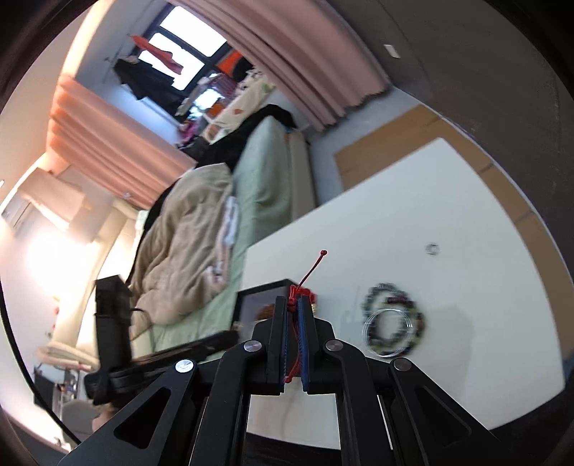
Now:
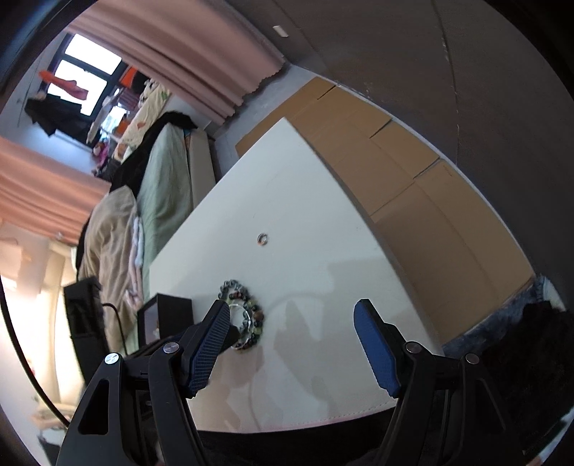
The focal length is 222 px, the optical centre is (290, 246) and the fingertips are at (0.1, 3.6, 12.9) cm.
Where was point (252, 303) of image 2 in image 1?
[416, 311]
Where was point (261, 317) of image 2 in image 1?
[422, 327]
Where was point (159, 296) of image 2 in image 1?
[287, 282]
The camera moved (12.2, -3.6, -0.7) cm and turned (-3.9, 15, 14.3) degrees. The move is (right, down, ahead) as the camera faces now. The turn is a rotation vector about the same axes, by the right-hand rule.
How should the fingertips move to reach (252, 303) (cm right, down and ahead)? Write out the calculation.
Same point in image 1: (416, 311)
Lens distortion: too large to triangulate
Depth ≈ 22.5 cm
Right of the camera ≈ -4.0 cm
Down from the camera ≈ 6.0 cm
Offset = (right, down, depth) - fingertips = (-4.0, 6.0, 22.5) - (0.1, 3.6, 12.9) = (-4.1, 2.4, 9.6) cm
Between the fingers? no
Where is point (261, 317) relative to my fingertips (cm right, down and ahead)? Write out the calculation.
Same point in image 1: (422, 327)
Lens distortion: too large to triangulate
Depth ≈ 21.6 cm
Right of the camera ≈ -2.9 cm
Down from the camera ≈ 7.2 cm
Offset = (right, down, depth) - fingertips = (-2.9, 7.2, 21.6) - (0.1, 3.6, 12.9) = (-3.0, 3.6, 8.7) cm
Between the fingers? no
